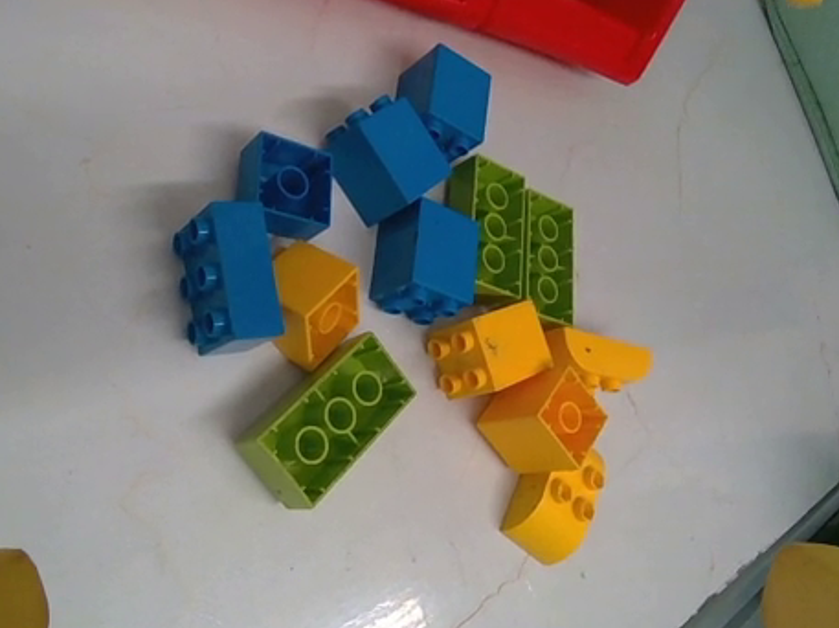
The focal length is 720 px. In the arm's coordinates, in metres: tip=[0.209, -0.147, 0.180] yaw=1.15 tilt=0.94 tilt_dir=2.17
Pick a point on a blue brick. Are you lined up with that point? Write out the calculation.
Blue brick: pixel (228, 289)
Going straight down, the gripper lands at: (92, 565)
Gap right in the image: about 0.026 m
Gap up in the image: about 0.086 m
Image right, in the arm's axes = (cos(yaw), sin(yaw)) = (cos(1.15), sin(1.15)) = (0.408, 0.913)
Image up, in the arm's axes = (-sin(yaw), cos(yaw)) = (-0.913, 0.408)
Move = gap right * image right + gap up * image up = 0.026 * (0.408, 0.913) + 0.086 * (-0.913, 0.408) = (-0.068, 0.059) m
New position = tip + move = (0.209, -0.147) + (-0.068, 0.059) = (0.141, -0.088) m
Length of the move = sqrt((-0.068)^2 + 0.059^2) = 0.090 m
Lined up (within 0.02 m)? 0.090 >= 0.02, so no
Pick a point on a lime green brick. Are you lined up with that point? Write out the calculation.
Lime green brick: pixel (549, 217)
Going straight down, the gripper lands at: (92, 565)
Gap right in the image: about 0.194 m
Gap up in the image: about 0.160 m
Image right, in the arm's axes = (cos(yaw), sin(yaw)) = (cos(1.15), sin(1.15)) = (0.408, 0.913)
Image up, in the arm's axes = (-sin(yaw), cos(yaw)) = (-0.913, 0.408)
Move = gap right * image right + gap up * image up = 0.194 * (0.408, 0.913) + 0.160 * (-0.913, 0.408) = (-0.067, 0.242) m
New position = tip + move = (0.209, -0.147) + (-0.067, 0.242) = (0.142, 0.095) m
Length of the move = sqrt((-0.067)^2 + 0.242^2) = 0.251 m
Lined up (within 0.02 m)? 0.251 >= 0.02, so no
